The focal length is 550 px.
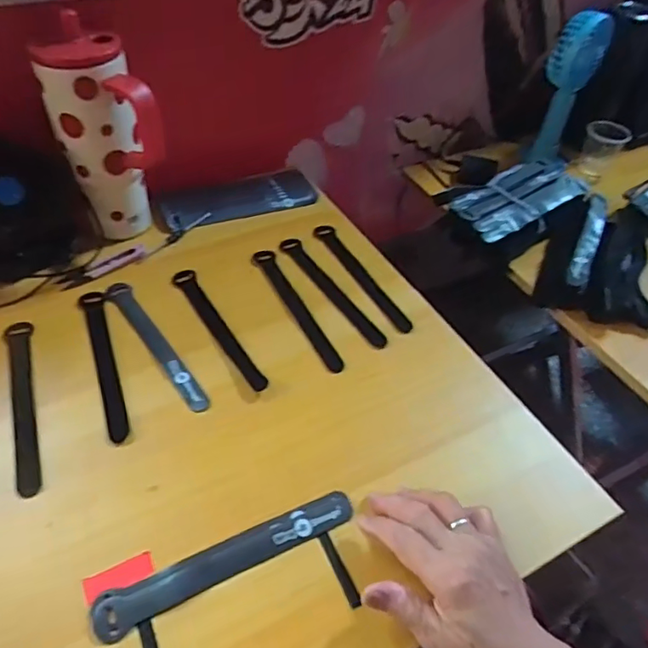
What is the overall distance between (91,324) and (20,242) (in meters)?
0.14

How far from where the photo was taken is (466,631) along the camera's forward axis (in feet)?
1.15

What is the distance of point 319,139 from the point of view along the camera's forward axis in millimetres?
781

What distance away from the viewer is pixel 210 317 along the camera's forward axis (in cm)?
58.1

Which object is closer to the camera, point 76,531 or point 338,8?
point 76,531

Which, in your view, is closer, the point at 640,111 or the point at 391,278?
the point at 391,278

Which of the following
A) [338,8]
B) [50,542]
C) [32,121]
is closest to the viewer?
[50,542]

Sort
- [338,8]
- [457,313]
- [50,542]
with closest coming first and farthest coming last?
[50,542]
[338,8]
[457,313]

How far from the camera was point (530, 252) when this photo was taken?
2.396 ft

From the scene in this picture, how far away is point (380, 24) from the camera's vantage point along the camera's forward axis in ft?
2.33

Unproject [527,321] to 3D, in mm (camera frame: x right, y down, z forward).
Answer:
(466, -5, 1258)

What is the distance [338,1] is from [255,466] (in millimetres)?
550

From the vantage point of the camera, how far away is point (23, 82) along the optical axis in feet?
1.84

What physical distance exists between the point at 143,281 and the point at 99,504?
262 millimetres

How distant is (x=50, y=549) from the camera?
16.07 inches

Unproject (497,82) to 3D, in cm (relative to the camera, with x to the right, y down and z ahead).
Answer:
(27.3, -38.0, 86.3)

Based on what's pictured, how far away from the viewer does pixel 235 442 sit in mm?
481

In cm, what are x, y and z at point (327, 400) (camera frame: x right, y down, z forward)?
(0.4, 7.2, 52.0)

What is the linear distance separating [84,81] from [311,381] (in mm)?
360

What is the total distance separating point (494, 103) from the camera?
88.5cm

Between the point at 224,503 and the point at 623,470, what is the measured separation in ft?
3.39

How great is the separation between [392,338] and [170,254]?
0.28 m

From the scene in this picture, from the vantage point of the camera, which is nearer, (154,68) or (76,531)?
(76,531)
